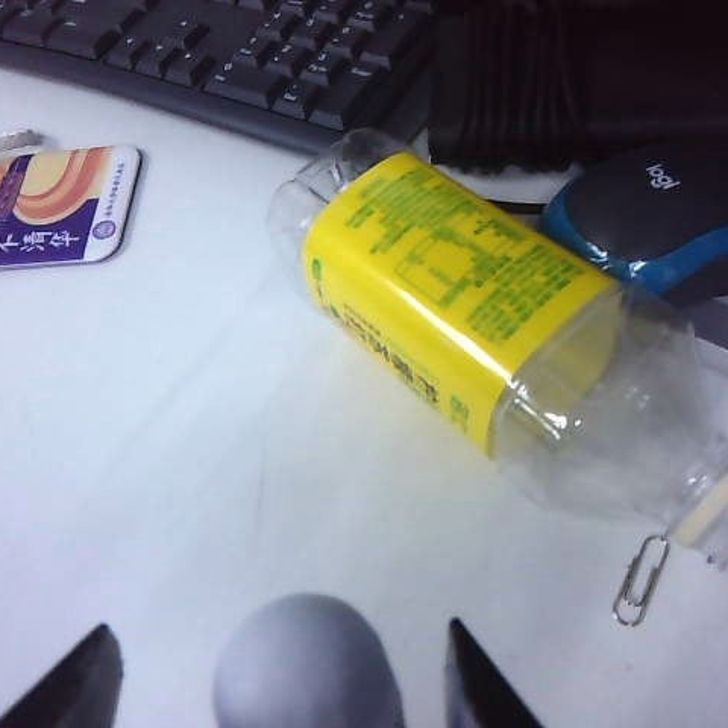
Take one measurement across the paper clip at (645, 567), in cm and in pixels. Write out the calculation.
Physical span ≈ 2.8 cm
Opposite edges: (624, 623), (658, 534)
Span in the image = √((658 − 624)² + (623 − 534)²) = 95 px
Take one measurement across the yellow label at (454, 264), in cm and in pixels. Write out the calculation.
Physical span ≈ 5.8 cm
Opposite edges: (383, 360), (497, 208)
Span in the image = √((497 − 383)² + (360 − 208)²) = 190 px
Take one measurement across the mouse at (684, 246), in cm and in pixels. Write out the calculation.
Physical span ≈ 5.2 cm
Opposite edges: (684, 143), (684, 304)
Span in the image = 304 − 143 = 161 px
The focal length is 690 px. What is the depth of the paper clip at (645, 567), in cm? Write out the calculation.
Distance from the camera = focal length × physical span / span in the image = 690 × 2.8 / 95 = 20.3 cm
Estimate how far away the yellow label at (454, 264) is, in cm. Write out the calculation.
Distance from the camera = focal length × physical span / span in the image = 690 × 5.8 / 190 = 21.1 cm
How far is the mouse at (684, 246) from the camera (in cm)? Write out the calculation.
Distance from the camera = focal length × physical span / span in the image = 690 × 5.2 / 161 = 22.3 cm
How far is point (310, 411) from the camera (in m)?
0.25
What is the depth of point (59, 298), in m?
0.30
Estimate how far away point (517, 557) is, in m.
0.21
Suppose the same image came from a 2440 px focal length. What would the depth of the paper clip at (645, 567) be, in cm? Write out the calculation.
Distance from the camera = focal length × physical span / span in the image = 2440 × 2.8 / 95 = 71.9 cm
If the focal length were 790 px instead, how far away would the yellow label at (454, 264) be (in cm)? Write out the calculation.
Distance from the camera = focal length × physical span / span in the image = 790 × 5.8 / 190 = 24.1 cm
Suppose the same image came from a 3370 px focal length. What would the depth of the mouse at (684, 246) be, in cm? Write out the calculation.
Distance from the camera = focal length × physical span / span in the image = 3370 × 5.2 / 161 = 108.8 cm
